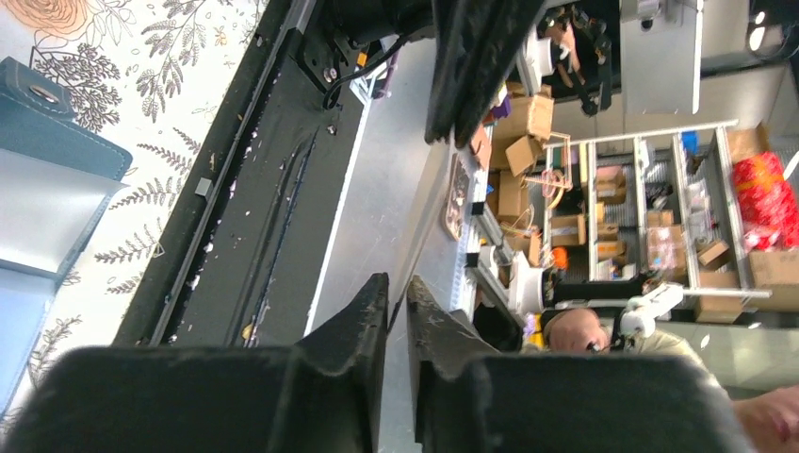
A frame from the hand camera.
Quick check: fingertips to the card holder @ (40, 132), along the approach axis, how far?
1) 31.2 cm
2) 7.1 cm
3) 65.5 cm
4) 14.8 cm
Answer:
2
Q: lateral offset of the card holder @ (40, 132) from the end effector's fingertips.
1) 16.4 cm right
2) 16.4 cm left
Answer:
2
